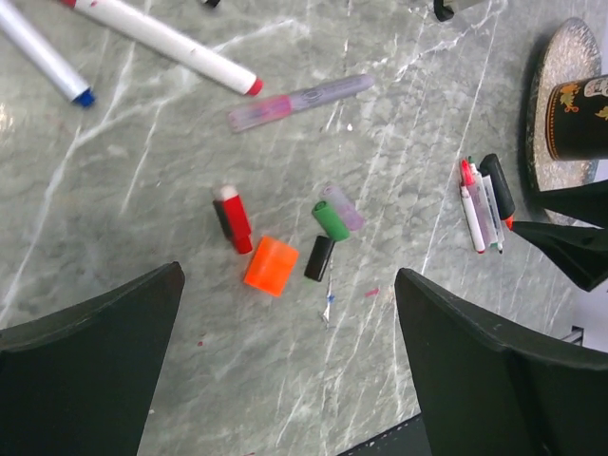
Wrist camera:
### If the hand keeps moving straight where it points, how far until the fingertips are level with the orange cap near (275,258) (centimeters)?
4.6

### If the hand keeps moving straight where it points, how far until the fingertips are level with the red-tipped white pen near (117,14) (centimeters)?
9.7

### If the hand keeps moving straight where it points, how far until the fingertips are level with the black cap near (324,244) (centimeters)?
7.3

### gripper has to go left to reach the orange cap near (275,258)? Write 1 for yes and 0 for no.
1

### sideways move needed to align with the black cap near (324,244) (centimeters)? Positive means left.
-2.0

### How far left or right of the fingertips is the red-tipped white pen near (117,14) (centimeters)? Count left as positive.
7.9

